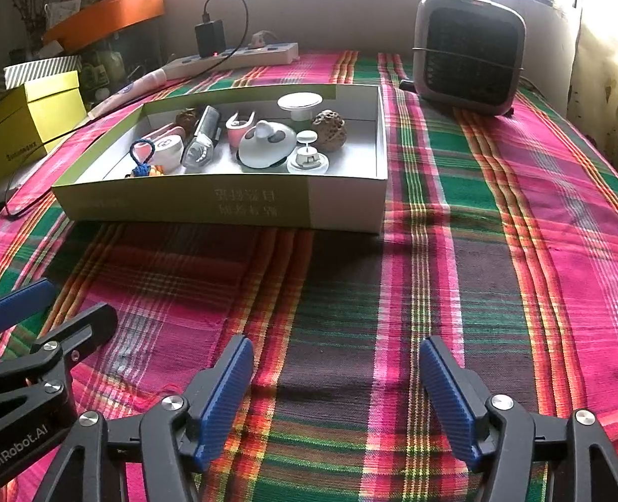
How far does the surface at (541, 45) sit from the surface at (451, 26) (cm)?

44.3 cm

depth of the surface at (279, 8)
I need it in cm.

48.9 cm

how far is the surface at (307, 112) from the surface at (514, 380) in real life
I need it in cm.

21.8 cm

Which has the lower depth value, the surface at (343, 45) or the surface at (451, 26)?

The surface at (451, 26)

At what distance from the camera does the surface at (541, 45) appear (cm)?

40.0 cm

How far does the surface at (306, 368) sit from the surface at (279, 8) (cm)?

66.6 cm

